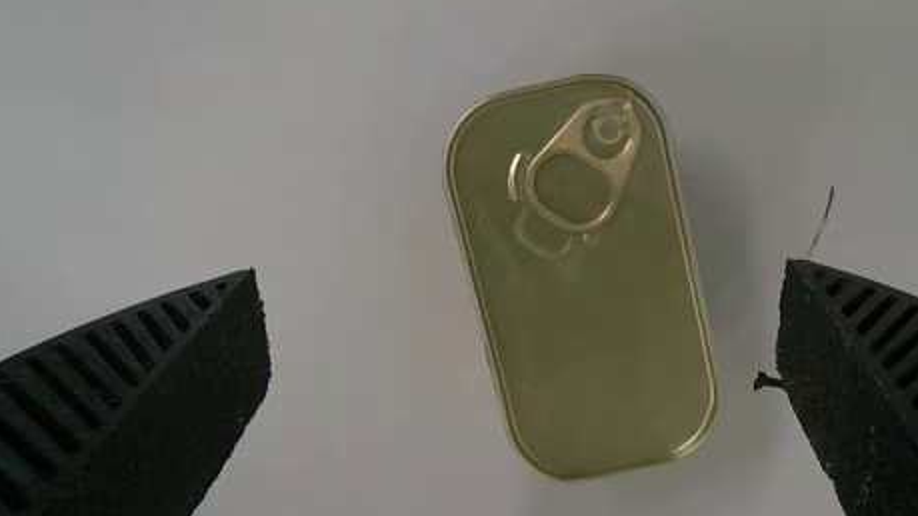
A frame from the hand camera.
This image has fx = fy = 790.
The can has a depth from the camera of 7.9 inches.
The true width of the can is 2.2 inches.
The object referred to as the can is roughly 4.0 inches long.
